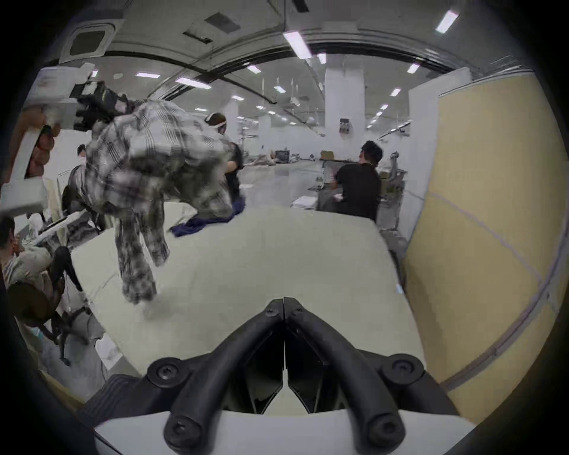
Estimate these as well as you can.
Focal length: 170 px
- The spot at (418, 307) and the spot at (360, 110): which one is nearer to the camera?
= spot at (418, 307)
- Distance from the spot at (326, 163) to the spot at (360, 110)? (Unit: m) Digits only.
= 1.71
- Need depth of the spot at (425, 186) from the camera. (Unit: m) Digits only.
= 1.23
